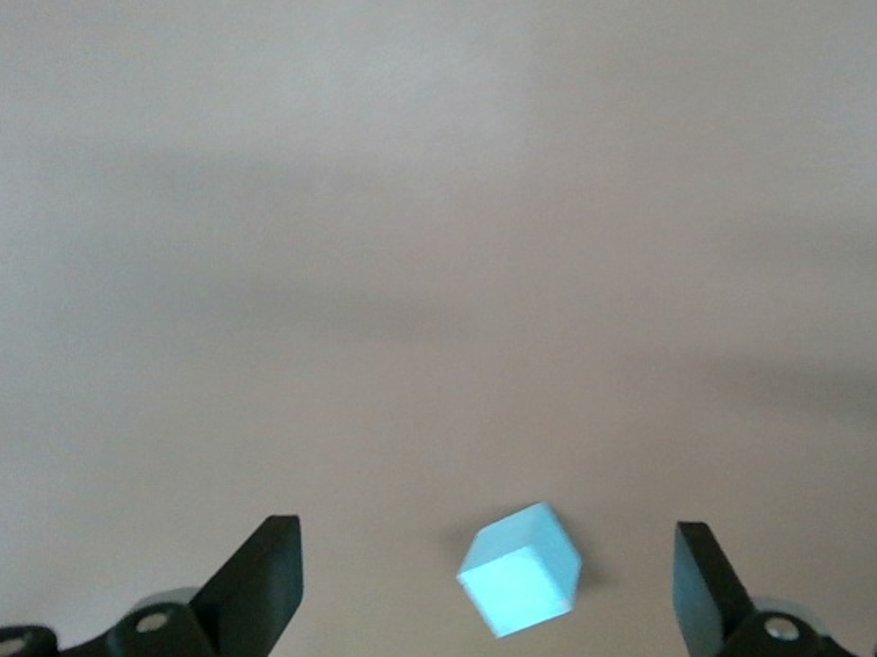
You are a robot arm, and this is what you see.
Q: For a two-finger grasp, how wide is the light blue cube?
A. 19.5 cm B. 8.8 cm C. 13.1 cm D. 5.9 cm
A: B
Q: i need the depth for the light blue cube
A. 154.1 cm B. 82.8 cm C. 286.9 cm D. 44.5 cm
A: D
